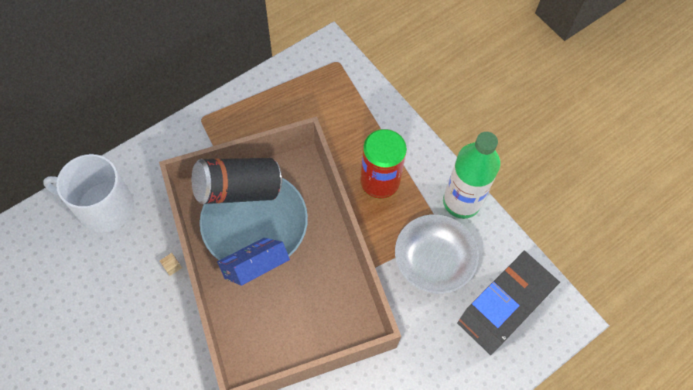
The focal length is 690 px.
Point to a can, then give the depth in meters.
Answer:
[382, 163], 1.038 meters

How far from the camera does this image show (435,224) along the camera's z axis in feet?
3.644

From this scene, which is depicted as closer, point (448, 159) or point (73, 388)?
point (73, 388)

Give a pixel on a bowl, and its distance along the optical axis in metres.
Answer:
[436, 254], 1.104 metres

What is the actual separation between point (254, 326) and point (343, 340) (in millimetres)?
136

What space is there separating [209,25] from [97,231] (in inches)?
24.39

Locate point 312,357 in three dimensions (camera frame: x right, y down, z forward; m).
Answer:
(-0.050, 0.241, 1.032)

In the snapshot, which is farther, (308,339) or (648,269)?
(648,269)

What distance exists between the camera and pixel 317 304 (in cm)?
106.6

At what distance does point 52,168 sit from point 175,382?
0.779 metres

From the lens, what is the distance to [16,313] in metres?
1.057

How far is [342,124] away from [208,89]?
0.635 m

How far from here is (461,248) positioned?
1.102m

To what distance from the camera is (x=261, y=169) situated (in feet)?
3.387

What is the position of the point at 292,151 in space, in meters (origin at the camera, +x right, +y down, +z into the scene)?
(-0.091, -0.074, 1.178)

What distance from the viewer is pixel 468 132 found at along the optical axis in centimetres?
204.2

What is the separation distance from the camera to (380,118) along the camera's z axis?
1.215 metres

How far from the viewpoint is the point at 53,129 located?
1484 mm

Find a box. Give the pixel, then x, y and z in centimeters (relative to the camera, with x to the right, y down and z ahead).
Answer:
(253,261), at (-13.0, 9.2, 96.5)

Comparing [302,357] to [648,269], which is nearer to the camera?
[302,357]
